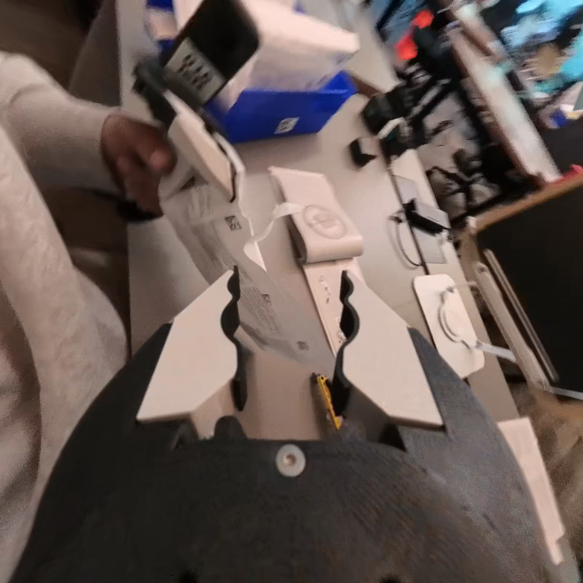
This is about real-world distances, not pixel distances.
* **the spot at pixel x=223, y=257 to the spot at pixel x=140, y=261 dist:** 18.3 cm
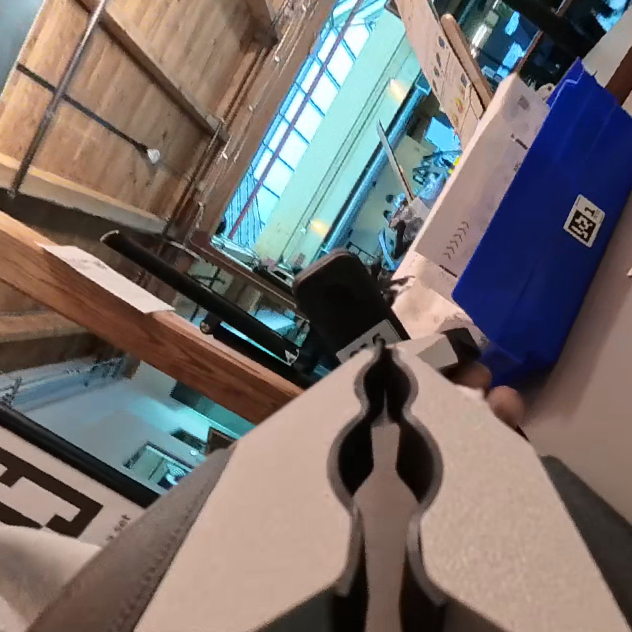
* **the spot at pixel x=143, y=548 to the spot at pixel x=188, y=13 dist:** 586.2 cm
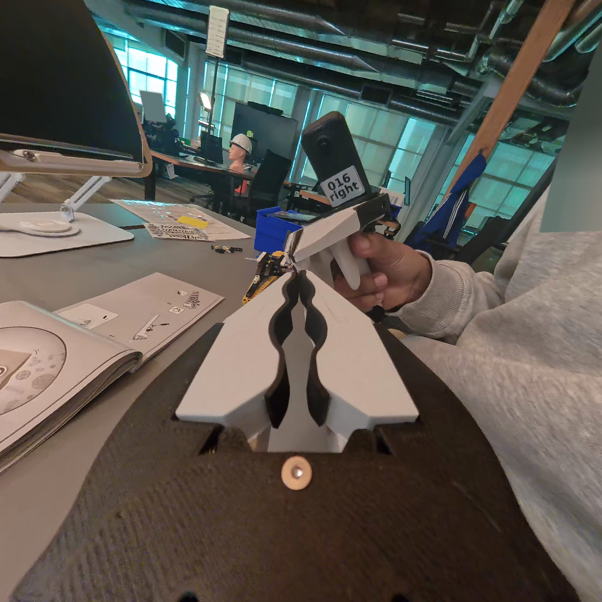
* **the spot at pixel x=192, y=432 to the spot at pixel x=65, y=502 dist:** 18.3 cm
